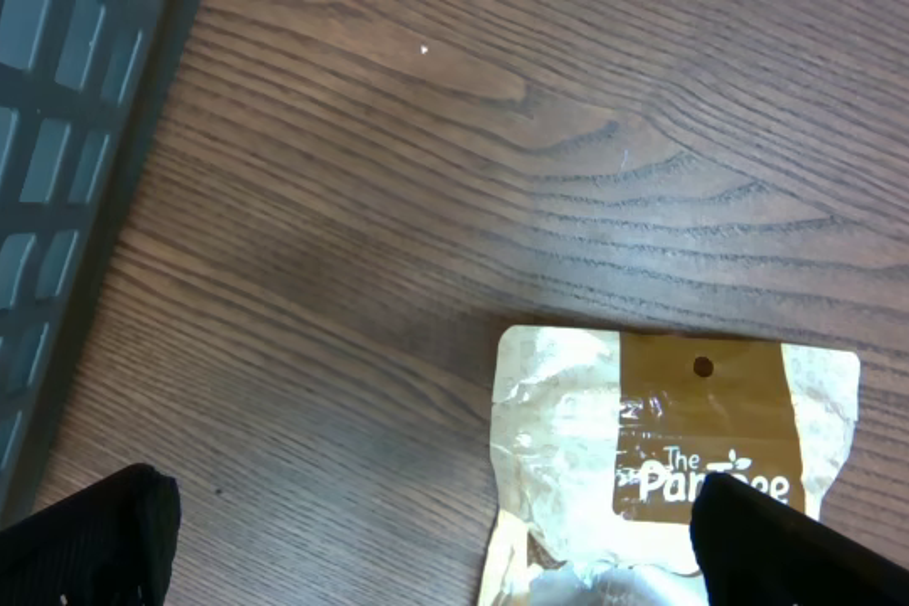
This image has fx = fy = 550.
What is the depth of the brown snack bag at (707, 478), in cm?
20.6
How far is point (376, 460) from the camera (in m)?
0.244
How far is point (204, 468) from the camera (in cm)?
25.1
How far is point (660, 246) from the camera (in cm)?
22.3
